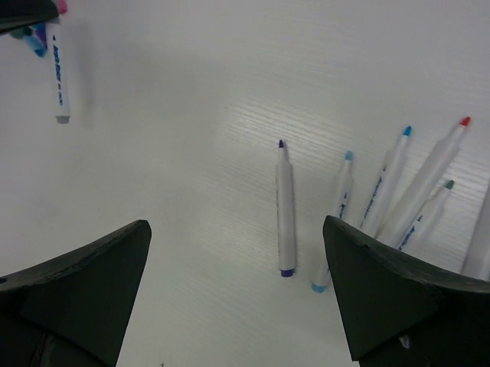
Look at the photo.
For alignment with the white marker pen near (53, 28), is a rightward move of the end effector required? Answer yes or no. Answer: no
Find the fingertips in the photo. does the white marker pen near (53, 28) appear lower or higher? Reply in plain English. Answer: The white marker pen near (53, 28) is higher in the photo.
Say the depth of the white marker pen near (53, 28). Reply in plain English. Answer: Maybe 35.1 centimeters.
